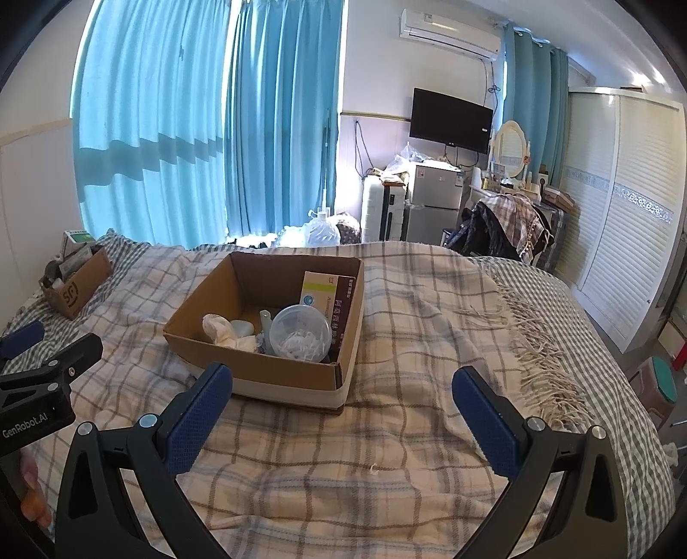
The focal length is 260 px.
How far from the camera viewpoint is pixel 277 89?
169.9 centimetres

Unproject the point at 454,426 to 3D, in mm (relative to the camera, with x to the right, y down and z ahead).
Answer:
(139, 171, 276)

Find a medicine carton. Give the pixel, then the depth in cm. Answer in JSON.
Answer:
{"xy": [328, 296], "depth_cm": 36.7}

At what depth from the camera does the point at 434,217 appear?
1.854m

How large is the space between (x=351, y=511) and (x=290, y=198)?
2318mm

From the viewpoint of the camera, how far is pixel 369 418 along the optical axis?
29.8 cm

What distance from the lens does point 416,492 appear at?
0.190 meters

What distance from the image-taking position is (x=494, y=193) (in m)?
1.741

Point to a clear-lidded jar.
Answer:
[302, 332]

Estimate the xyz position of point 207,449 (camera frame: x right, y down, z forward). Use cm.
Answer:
(-16.7, 19.7, 25.0)

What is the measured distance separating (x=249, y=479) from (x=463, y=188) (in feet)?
7.896

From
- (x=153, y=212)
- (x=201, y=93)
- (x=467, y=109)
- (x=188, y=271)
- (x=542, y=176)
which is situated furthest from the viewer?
(x=542, y=176)

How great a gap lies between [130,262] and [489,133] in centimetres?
257.9

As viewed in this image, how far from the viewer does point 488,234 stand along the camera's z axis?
1.275 metres

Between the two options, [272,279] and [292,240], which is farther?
[292,240]

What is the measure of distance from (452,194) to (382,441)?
75.50 inches

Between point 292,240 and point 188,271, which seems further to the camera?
point 292,240

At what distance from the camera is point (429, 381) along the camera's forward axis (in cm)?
32.1

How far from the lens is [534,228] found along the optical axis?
3.315ft
